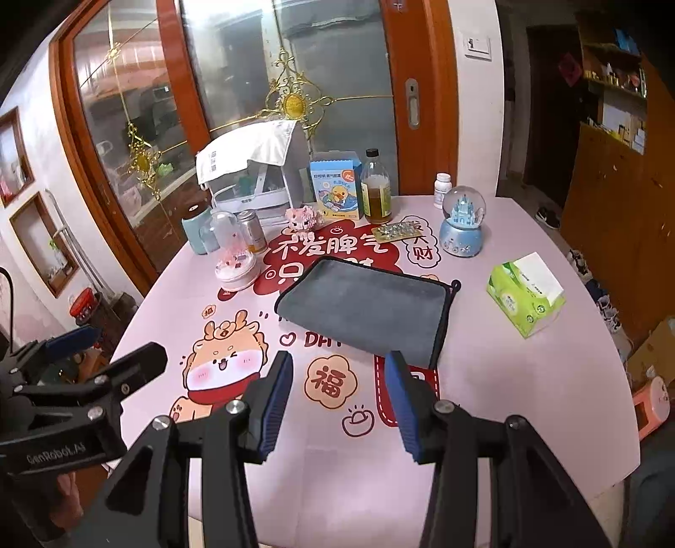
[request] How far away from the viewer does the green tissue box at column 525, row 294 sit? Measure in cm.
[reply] The depth is 35.2 centimetres.
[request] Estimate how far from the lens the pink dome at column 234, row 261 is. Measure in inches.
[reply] Close to 21.2 inches.
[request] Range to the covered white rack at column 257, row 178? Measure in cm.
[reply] Approximately 63.9 centimetres.
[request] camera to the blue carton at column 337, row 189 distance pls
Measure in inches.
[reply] The depth is 25.5 inches.
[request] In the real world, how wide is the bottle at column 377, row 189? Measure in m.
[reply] 0.068 metres
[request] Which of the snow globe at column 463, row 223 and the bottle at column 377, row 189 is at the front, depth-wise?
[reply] The snow globe.
